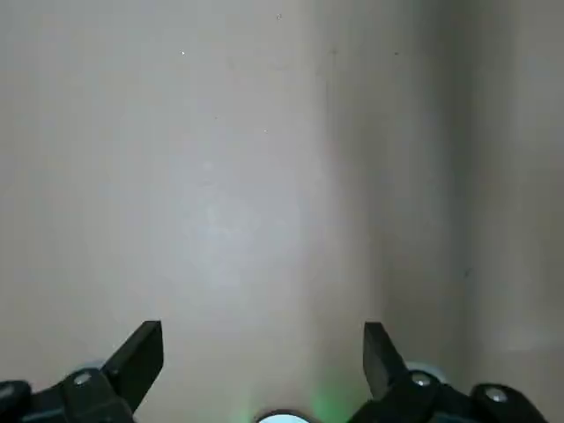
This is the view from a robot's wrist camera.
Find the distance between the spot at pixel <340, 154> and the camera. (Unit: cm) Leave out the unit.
56.3
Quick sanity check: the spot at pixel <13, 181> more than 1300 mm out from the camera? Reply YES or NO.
NO
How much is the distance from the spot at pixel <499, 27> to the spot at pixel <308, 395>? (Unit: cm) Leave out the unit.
71.2
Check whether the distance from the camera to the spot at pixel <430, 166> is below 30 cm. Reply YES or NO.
NO
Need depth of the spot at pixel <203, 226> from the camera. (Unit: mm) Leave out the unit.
596
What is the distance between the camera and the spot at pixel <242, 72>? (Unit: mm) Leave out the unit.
538
